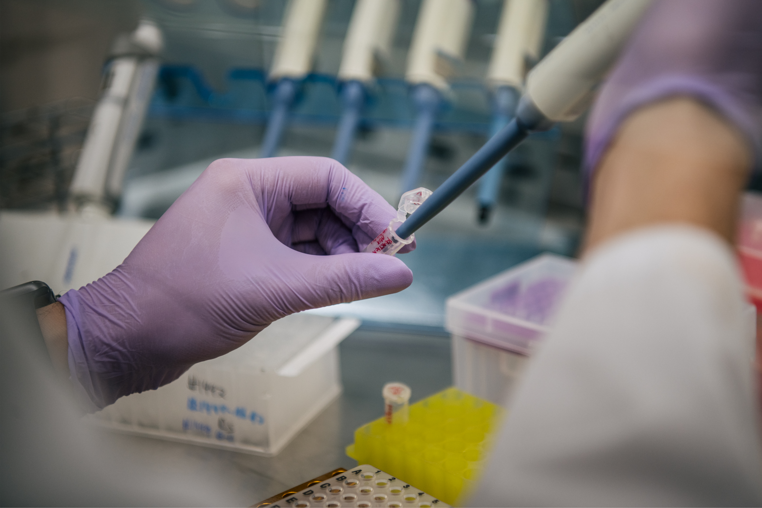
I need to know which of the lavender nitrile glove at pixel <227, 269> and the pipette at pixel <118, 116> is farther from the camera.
Of the lavender nitrile glove at pixel <227, 269> and the pipette at pixel <118, 116>, the more distant from the viewpoint is the pipette.
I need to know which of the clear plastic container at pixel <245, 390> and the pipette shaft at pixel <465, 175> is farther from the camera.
Of the clear plastic container at pixel <245, 390> and the pipette shaft at pixel <465, 175>, the more distant from the viewpoint is the clear plastic container.
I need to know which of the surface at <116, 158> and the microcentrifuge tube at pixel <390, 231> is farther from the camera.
Of the surface at <116, 158> and the microcentrifuge tube at pixel <390, 231>, the more distant from the viewpoint is the surface at <116, 158>.
